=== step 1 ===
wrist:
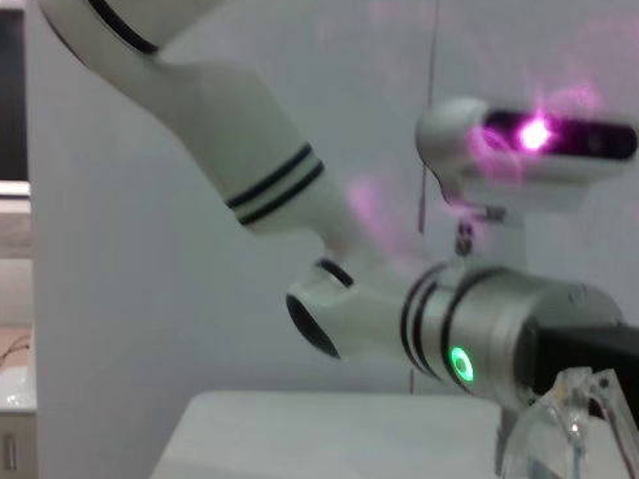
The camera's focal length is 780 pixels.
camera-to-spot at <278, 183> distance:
43 centimeters
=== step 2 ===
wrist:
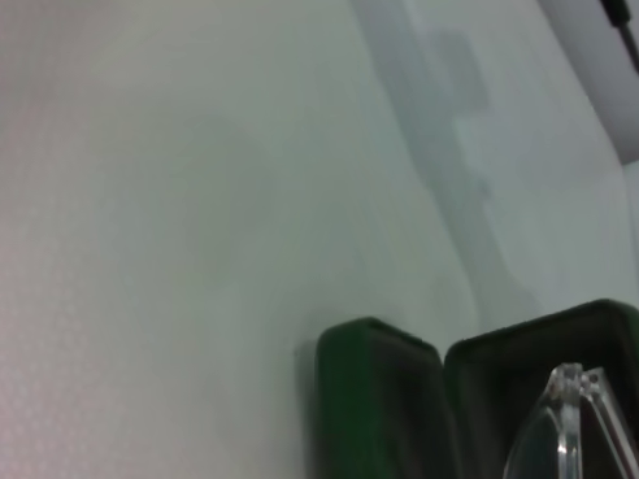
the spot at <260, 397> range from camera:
21 centimeters
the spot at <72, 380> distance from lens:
17 centimeters
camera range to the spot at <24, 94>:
18 centimeters
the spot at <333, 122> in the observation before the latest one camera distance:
72 centimeters
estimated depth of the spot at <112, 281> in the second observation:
18 centimeters
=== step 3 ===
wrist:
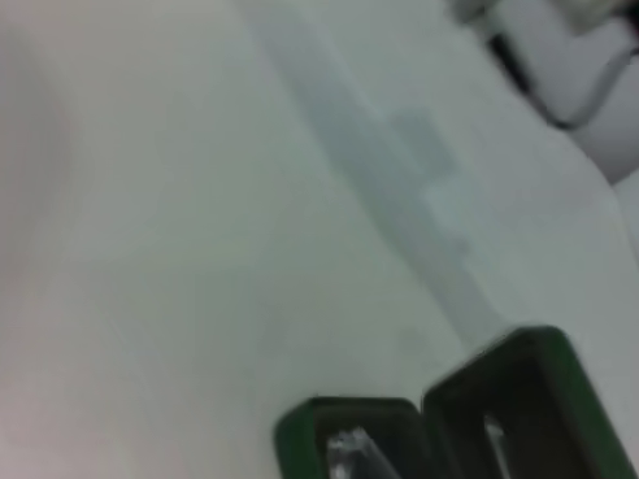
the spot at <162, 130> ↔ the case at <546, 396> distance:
16 centimeters
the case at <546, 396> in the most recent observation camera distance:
24 centimeters
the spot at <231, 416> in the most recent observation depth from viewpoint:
25 centimeters
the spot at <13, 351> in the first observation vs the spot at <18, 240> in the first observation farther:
The spot at <18, 240> in the first observation
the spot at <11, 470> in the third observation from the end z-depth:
172 centimeters
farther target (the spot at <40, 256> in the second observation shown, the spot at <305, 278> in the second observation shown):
The spot at <305, 278> in the second observation shown
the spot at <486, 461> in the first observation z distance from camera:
61 centimeters
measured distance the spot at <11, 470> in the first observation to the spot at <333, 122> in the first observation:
135 centimeters
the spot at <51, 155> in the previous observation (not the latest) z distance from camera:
18 centimeters
